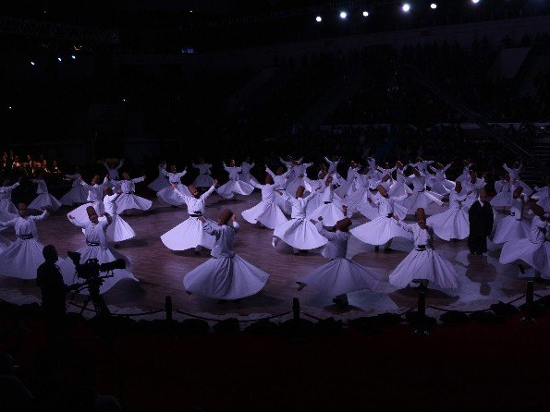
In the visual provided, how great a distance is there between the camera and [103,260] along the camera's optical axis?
11.4 meters

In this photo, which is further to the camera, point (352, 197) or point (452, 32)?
point (452, 32)

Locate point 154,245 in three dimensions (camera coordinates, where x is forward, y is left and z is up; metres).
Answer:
(15.57, 3.18, -1.04)

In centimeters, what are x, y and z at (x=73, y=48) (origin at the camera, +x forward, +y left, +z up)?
(2755, 945, 739)

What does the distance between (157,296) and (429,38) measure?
90.7 ft

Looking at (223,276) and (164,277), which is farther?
(164,277)

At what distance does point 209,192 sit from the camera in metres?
13.9

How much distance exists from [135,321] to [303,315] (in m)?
2.77

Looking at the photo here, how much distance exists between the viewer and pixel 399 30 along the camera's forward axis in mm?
34775

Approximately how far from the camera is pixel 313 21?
131 feet

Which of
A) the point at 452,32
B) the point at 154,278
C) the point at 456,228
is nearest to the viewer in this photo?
the point at 154,278

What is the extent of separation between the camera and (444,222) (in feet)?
50.4

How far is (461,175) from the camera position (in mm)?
21480

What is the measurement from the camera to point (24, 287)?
11895 mm

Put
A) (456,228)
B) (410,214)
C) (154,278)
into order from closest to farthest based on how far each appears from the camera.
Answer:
(154,278), (456,228), (410,214)

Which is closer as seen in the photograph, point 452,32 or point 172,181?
point 172,181

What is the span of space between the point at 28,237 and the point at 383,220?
8.12 metres

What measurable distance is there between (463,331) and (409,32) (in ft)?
93.2

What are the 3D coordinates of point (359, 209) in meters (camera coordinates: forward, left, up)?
(18.23, -2.58, -0.10)

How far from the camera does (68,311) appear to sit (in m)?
10.4

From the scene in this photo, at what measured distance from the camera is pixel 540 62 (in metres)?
30.2

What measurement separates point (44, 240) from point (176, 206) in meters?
6.21

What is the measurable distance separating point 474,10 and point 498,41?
235 cm
